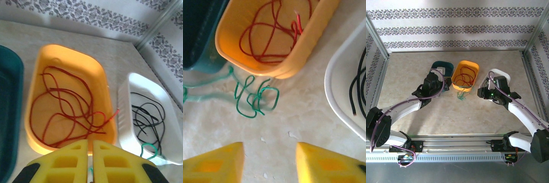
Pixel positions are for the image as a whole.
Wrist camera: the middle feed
Input: I need the offset from my fingertips to the teal tray @ <189, 42> along my own left/right, up/down and forward/back axes. Tell me briefly.
Output: 20.0 cm left, 2.4 cm up and 32.5 cm forward in the hand's frame.
Input: Check whether the orange tray @ <273, 68> sits less than 6 cm away from the jaw tips. True or false?
Output: False.
